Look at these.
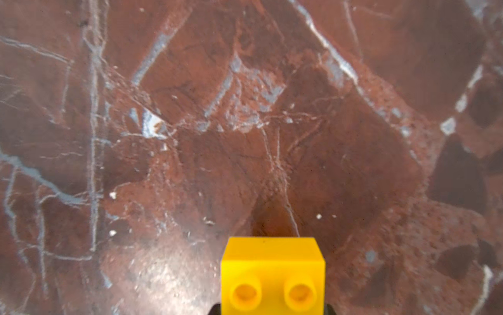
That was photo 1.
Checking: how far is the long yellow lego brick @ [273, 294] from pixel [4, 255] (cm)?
12.4 cm.
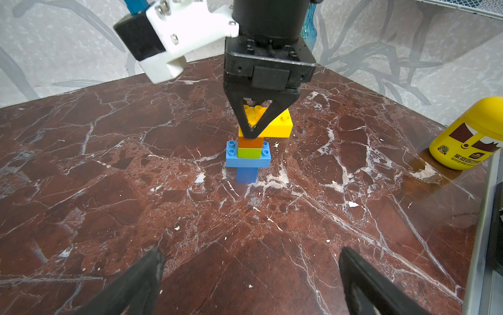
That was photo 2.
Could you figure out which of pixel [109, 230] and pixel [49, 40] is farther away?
Pixel [49, 40].
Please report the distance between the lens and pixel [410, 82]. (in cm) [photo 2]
53.5 cm.
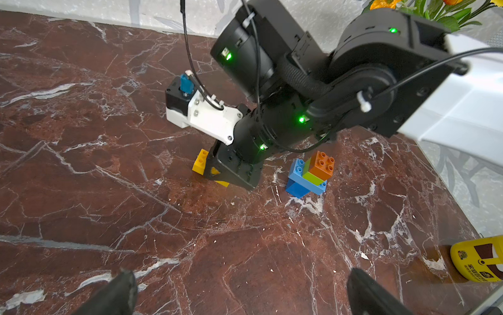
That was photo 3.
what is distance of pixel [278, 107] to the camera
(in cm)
21.2 cm.
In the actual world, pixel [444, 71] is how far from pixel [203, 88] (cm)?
20.7 cm.
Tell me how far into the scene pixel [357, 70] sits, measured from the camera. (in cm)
14.9 cm.
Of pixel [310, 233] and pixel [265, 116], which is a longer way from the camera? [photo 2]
Pixel [310, 233].
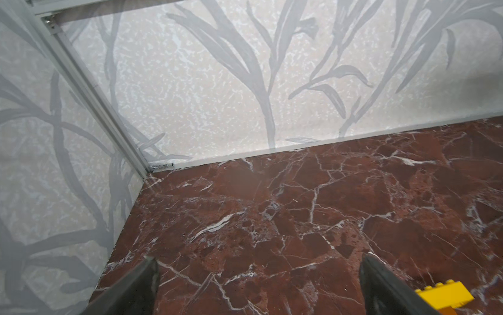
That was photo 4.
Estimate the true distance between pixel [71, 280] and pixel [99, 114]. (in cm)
32.7 cm.
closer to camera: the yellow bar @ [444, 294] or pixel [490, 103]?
The yellow bar @ [444, 294].
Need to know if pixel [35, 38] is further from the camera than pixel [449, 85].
Nope.
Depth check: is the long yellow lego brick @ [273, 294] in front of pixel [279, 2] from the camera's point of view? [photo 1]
Yep.
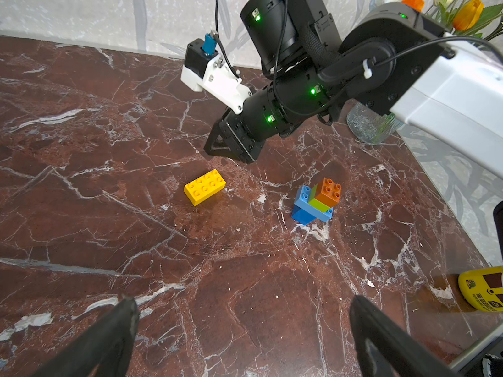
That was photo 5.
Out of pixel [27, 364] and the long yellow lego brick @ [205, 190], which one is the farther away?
The long yellow lego brick @ [205, 190].
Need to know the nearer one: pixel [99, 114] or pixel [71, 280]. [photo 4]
Pixel [71, 280].
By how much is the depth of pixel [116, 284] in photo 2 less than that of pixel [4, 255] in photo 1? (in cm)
5.4 cm.
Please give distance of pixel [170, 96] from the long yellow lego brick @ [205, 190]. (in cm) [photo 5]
22.7 cm.
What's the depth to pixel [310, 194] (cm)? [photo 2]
28.8 cm.
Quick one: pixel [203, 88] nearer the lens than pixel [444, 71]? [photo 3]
Nope.
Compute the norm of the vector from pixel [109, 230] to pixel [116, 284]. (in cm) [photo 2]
20.5 cm.
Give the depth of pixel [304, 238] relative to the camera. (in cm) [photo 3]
37.5 cm.
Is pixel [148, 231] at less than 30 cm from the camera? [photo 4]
Nope.
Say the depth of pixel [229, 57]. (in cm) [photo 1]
10.8 cm.
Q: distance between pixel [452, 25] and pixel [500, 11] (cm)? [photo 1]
1.9 cm.
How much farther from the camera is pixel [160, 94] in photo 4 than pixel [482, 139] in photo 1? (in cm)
39.3 cm.
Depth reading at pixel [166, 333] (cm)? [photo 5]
26.1 cm.
